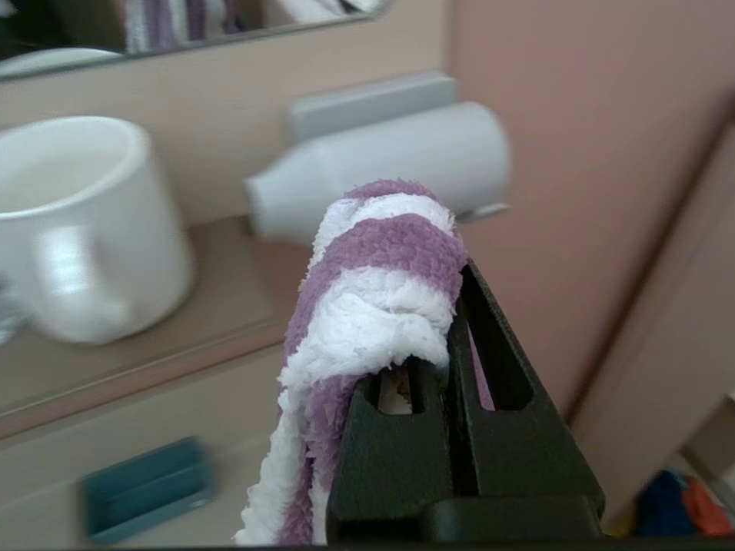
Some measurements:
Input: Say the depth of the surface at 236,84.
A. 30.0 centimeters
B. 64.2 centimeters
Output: A. 30.0 centimeters
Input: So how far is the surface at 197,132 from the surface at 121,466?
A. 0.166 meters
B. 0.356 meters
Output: B. 0.356 meters
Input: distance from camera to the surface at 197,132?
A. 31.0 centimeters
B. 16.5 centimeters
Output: A. 31.0 centimeters
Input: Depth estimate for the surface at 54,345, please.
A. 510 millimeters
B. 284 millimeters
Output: B. 284 millimeters
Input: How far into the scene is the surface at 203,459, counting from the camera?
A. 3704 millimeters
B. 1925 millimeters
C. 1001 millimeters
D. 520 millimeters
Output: D. 520 millimeters
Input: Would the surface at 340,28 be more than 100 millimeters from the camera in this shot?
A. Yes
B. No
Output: A. Yes
